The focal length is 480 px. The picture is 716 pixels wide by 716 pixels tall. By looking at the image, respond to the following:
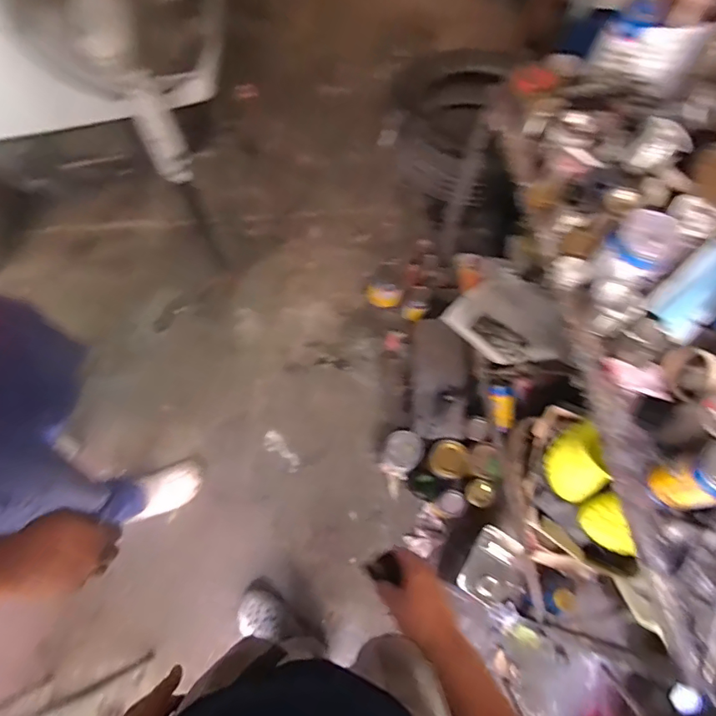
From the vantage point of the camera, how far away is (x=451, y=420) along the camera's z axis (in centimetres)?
142.1

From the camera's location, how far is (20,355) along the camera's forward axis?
2.788 feet

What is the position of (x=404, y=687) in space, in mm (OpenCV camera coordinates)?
(55, 390, 566)

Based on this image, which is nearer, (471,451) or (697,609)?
(697,609)

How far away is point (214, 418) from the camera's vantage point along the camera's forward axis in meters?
1.56

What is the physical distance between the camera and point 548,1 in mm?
2199

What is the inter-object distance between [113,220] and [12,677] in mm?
1451

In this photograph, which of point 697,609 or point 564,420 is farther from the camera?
point 564,420

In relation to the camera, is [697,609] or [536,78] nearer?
[697,609]

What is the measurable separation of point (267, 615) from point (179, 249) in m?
1.23

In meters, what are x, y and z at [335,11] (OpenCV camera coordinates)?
(-0.096, -1.479, 2.077)

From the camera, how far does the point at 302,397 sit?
1586 mm

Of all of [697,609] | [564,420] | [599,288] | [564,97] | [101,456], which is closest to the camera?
[697,609]

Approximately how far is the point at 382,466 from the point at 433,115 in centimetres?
156.3

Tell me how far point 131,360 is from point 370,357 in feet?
2.59

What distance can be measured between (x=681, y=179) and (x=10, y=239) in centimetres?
190.0

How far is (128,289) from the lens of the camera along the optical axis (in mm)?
1730

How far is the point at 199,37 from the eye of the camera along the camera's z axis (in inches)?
48.49

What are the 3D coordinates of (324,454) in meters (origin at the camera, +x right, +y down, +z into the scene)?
(-0.106, 0.302, 1.502)

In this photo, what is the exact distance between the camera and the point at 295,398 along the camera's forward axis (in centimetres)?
158.8

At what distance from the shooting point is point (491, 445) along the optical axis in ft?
4.54

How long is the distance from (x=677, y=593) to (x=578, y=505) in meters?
0.37

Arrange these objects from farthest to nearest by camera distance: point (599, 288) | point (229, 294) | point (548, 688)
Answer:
point (229, 294)
point (548, 688)
point (599, 288)
